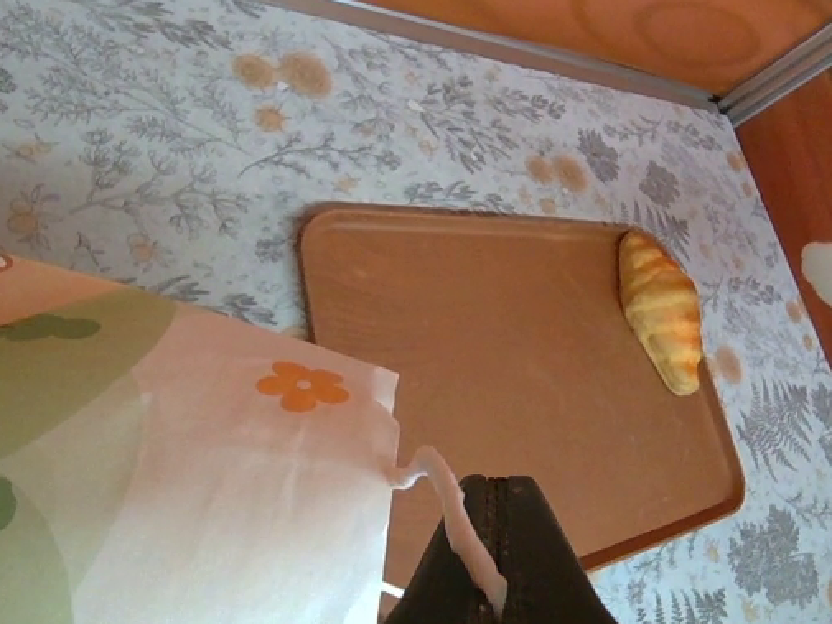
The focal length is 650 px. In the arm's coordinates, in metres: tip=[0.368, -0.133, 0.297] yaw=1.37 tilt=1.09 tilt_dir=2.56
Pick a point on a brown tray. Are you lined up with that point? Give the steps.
Brown tray: at (528, 377)
Spot straight below the gripper: (143, 596)
Error right in the picture ≈ 0.230 m
Error up in the picture ≈ 0.157 m
Picture right, in the arm's axes = (cos(yaw), sin(yaw)) = (cos(1.37), sin(1.37)) = (0.199, 0.980)
Picture up, in the arm's axes = (-sin(yaw), cos(yaw)) = (-0.980, 0.199)
Move = error right × picture right + error up × picture up = 0.230 × (0.199, 0.980) + 0.157 × (-0.980, 0.199) = (-0.108, 0.257) m
New position = tip + move = (0.368, -0.133) + (-0.108, 0.257) = (0.260, 0.124) m
Length of the move = √((-0.108)² + 0.257²) = 0.279 m
Lined up (within 0.02 m)? 0.279 ≥ 0.02, so no
